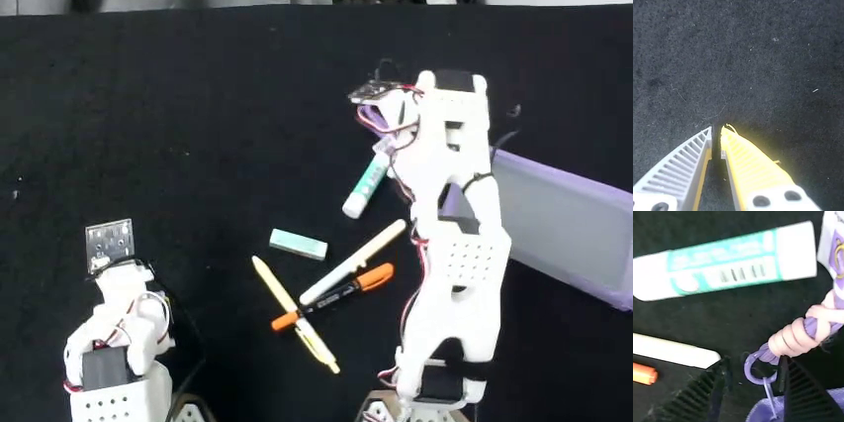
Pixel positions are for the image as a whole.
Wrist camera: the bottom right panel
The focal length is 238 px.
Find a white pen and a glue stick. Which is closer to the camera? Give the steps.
White pen: at (644, 345), depth ≈ 14.5 cm
Glue stick: at (720, 260), depth ≈ 9.5 cm
Compare the depths: 9.5 < 14.5
Closer: glue stick
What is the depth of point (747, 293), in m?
0.121
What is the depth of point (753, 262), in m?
0.092
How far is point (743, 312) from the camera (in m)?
0.127
